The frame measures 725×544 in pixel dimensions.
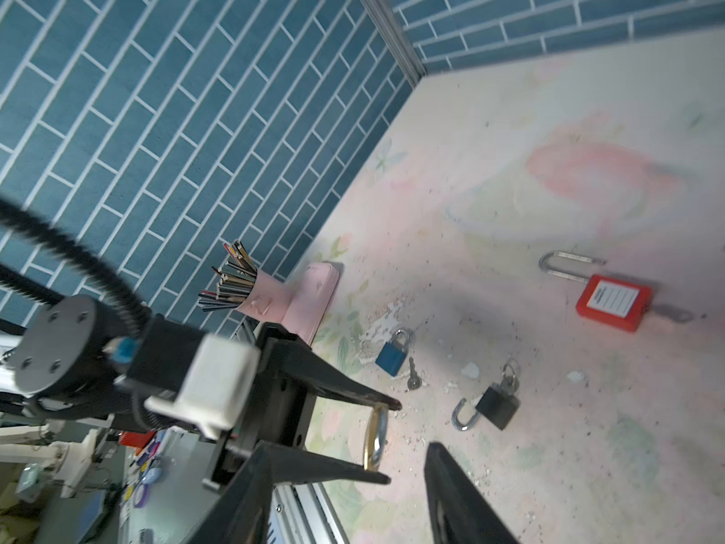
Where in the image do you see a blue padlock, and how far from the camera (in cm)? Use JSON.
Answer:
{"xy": [393, 352], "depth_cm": 43.7}

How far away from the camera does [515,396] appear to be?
0.33 metres

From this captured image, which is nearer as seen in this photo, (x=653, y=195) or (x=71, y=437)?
(x=653, y=195)

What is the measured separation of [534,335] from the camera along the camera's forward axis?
349 millimetres

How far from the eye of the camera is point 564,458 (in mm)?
284

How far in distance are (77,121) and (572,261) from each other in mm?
760

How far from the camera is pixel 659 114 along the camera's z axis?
0.38 m

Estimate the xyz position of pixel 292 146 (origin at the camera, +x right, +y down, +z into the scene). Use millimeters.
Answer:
(-162, -269, 707)

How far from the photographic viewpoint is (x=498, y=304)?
389 mm

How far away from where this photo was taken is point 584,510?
261 mm

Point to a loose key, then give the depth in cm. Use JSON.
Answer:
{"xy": [413, 376], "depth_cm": 41.1}

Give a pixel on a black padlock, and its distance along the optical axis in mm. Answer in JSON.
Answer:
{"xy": [496, 405], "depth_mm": 328}

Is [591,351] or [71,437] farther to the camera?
[71,437]

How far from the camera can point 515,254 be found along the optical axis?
40.5cm

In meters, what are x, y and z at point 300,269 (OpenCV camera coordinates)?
(-0.148, -0.002, 0.718)

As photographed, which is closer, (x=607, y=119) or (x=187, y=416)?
(x=187, y=416)

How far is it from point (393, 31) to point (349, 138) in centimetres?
23.2

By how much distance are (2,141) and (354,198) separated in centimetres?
60.3

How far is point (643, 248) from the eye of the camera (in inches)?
12.78

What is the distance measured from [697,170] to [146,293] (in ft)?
2.86
